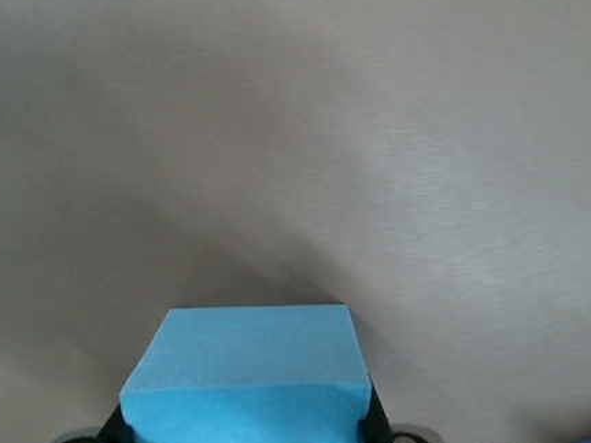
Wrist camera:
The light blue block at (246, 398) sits 0.122 metres from the camera.
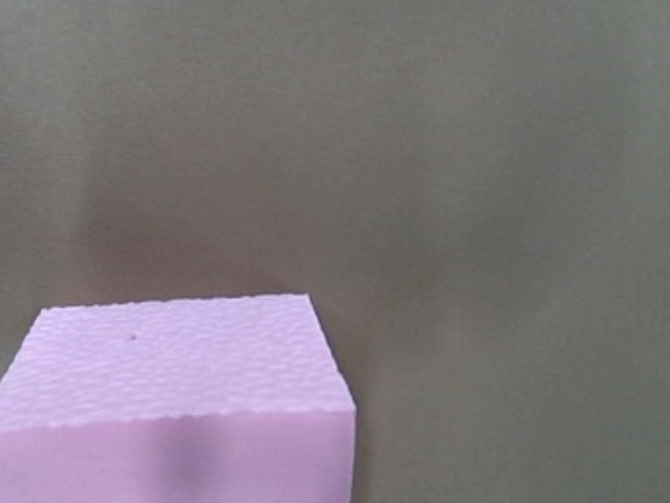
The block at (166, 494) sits 0.115 metres from the camera.
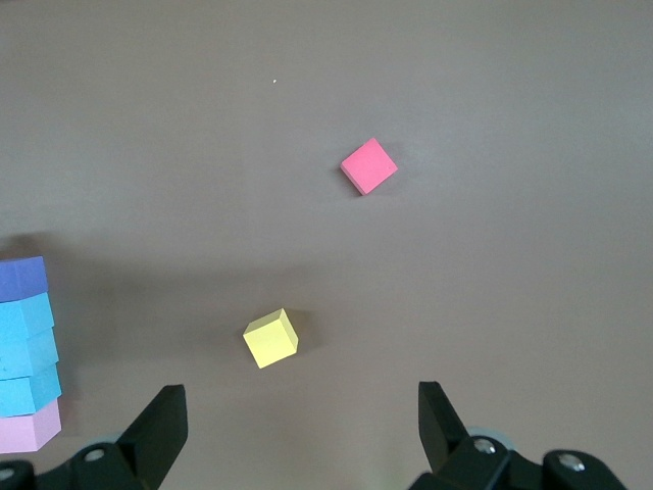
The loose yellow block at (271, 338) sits 0.598 metres from the camera.
